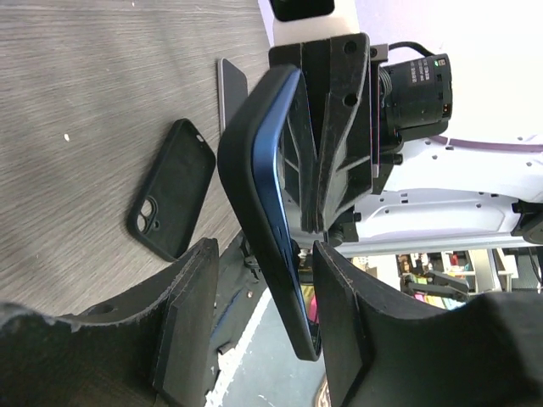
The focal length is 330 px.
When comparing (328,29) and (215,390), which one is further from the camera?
(215,390)

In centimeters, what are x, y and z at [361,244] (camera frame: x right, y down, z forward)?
(21.2, 9.3, 79.1)

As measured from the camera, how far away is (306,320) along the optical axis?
6.11 inches

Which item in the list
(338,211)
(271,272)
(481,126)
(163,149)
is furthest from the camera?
(481,126)

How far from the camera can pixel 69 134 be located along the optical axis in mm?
253

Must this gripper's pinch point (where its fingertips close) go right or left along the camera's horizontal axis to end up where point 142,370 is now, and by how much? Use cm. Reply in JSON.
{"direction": "left", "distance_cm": 2.0}

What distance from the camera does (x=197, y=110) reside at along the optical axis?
410 mm

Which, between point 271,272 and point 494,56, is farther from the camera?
point 494,56

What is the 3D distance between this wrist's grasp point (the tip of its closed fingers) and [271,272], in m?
0.023

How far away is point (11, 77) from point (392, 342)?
0.278 meters

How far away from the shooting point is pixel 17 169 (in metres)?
0.217

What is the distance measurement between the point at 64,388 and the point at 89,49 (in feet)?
1.022

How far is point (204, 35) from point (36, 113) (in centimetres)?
27.7

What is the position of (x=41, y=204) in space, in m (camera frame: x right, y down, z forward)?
(-0.160, 0.000, 0.228)

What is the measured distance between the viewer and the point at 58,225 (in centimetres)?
23.7

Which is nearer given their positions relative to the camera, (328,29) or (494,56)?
(328,29)

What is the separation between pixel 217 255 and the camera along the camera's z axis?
0.141m

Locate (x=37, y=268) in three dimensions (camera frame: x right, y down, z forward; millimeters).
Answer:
(-157, 42, 221)

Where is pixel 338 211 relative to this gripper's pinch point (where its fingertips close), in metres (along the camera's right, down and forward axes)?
(0.042, -0.015, 0.045)

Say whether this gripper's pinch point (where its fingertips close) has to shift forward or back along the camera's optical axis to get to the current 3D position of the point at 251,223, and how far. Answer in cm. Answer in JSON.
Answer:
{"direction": "back", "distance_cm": 3.9}

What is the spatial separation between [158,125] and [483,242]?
0.611 metres

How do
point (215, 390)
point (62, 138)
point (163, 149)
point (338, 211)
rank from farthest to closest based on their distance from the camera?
point (215, 390) > point (163, 149) > point (62, 138) > point (338, 211)

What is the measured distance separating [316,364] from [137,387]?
674 millimetres

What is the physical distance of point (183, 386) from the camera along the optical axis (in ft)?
0.277

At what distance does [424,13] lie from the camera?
0.588m

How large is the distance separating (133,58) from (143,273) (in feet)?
0.681

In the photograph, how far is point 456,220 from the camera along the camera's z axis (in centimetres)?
42.9
